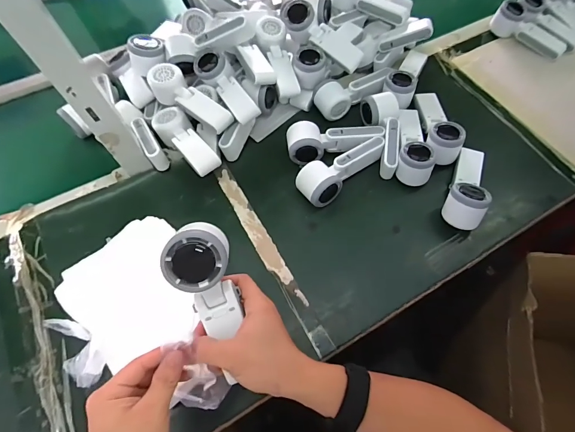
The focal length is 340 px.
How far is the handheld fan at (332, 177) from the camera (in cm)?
55.6
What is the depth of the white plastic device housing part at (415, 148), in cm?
58.4
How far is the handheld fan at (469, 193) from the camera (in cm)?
54.1
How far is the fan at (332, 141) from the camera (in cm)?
58.8
